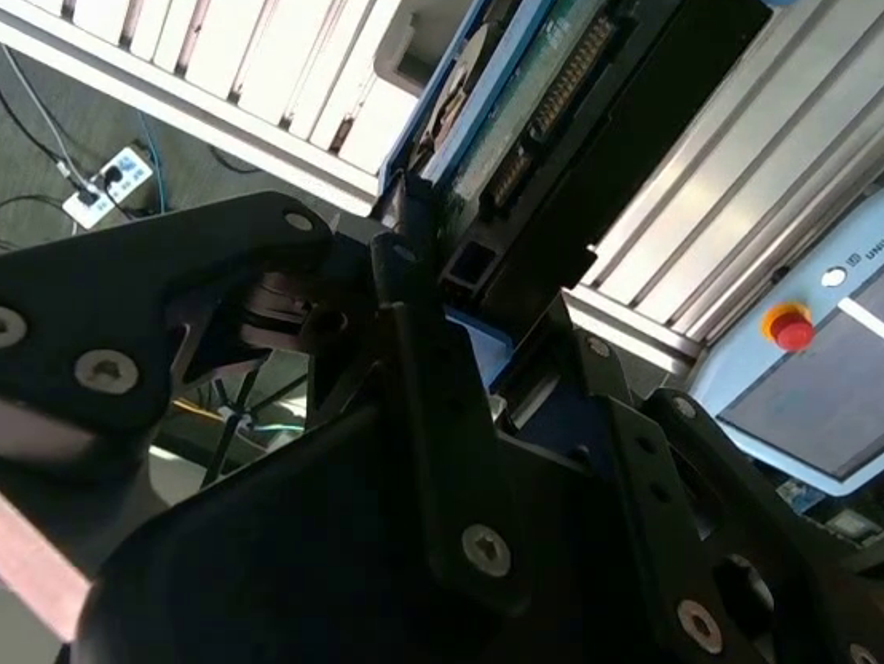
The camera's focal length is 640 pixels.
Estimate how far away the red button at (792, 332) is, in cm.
48.0
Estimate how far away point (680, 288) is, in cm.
53.0
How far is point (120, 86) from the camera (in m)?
0.450
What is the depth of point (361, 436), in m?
0.081
